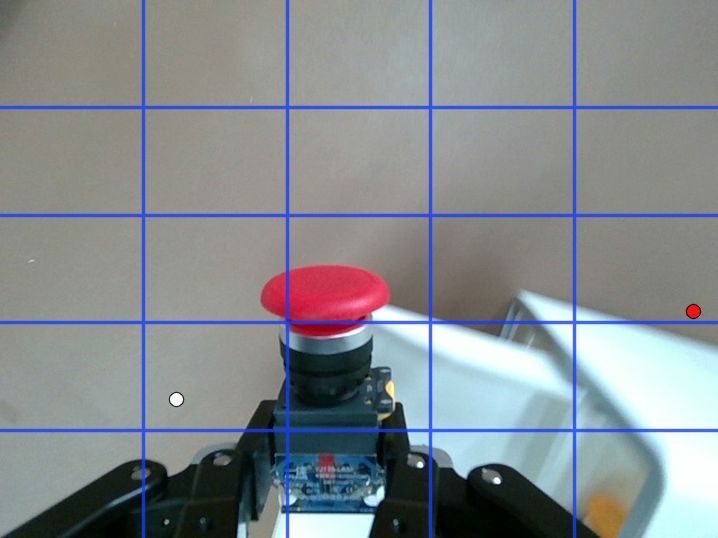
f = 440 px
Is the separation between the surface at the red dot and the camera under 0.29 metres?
no
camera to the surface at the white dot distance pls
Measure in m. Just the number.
0.533
